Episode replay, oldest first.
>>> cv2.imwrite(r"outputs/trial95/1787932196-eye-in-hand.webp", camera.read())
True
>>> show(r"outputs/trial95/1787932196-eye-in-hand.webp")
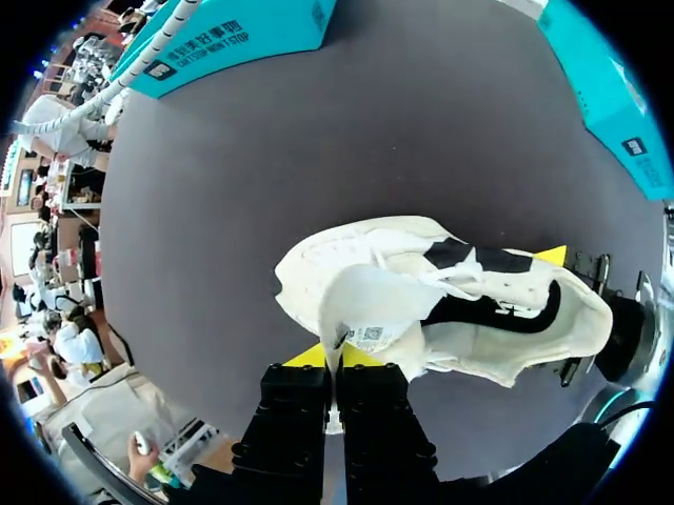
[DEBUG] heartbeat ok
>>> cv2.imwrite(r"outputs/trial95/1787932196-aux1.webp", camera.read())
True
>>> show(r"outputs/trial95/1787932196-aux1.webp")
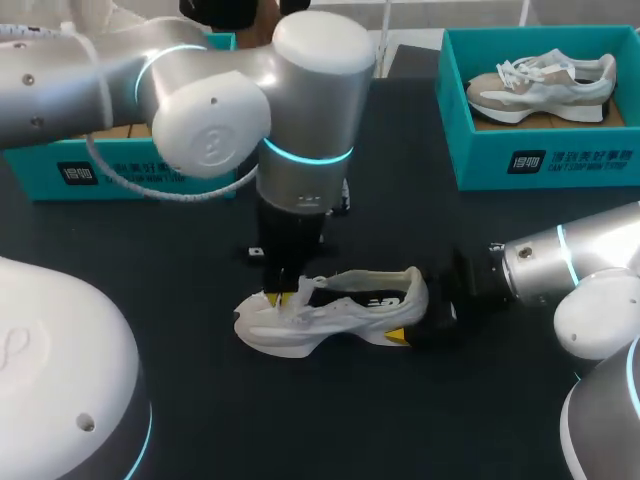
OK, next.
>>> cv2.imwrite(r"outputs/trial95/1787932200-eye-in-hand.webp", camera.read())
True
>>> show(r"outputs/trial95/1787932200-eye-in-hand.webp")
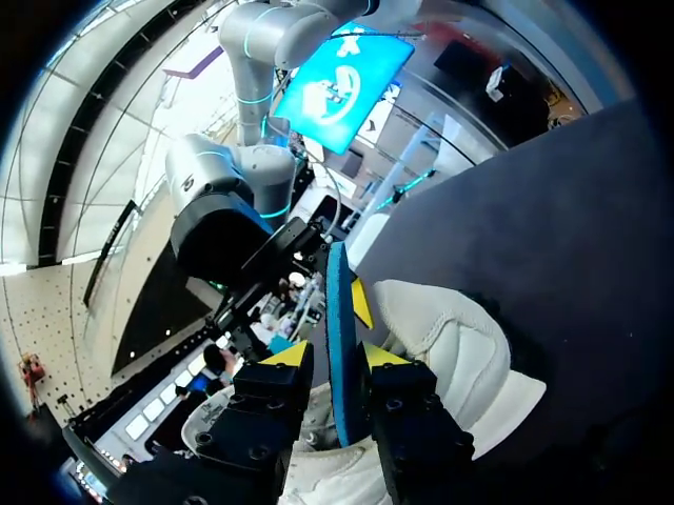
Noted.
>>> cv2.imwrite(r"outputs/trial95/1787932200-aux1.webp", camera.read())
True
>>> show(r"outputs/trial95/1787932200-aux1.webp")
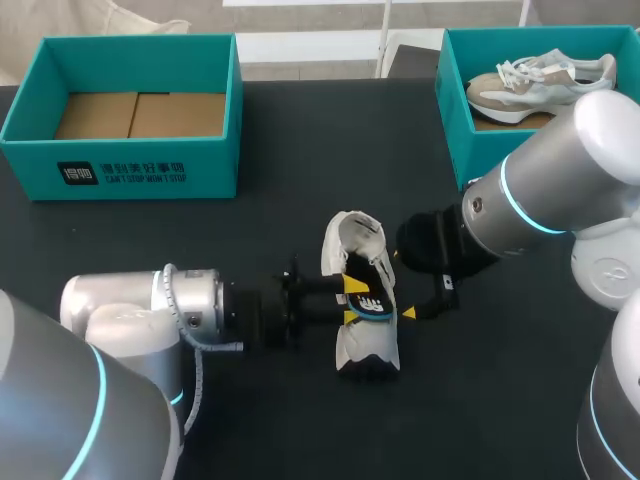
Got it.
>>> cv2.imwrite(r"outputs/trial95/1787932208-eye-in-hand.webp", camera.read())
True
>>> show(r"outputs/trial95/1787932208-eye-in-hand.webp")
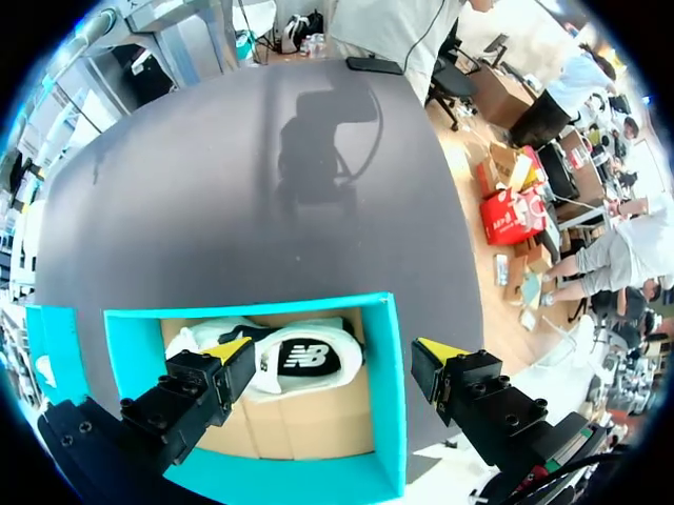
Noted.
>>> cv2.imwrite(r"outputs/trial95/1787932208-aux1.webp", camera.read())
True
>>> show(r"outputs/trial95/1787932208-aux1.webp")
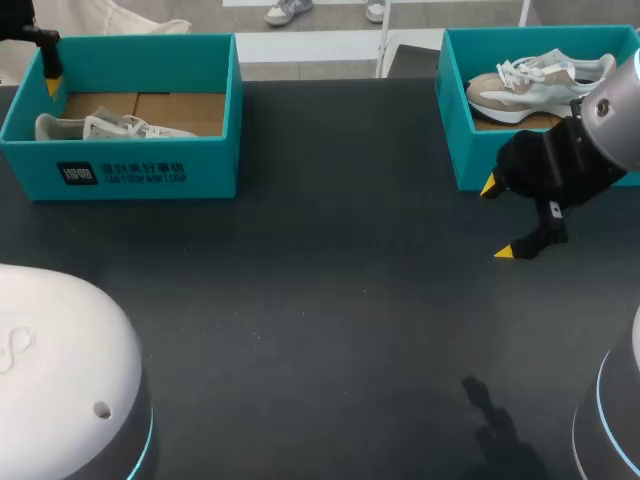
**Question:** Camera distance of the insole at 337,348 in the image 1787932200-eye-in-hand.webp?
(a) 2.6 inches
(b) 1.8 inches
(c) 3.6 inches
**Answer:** c

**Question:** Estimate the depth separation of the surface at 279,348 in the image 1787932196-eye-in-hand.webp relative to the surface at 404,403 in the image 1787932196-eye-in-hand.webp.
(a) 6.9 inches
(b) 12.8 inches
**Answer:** a

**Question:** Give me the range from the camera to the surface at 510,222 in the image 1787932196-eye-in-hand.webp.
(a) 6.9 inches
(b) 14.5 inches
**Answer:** a

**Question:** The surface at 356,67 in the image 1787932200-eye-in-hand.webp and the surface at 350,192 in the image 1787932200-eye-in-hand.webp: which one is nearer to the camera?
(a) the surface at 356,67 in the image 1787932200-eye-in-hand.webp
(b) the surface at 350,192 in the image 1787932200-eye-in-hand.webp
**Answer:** a

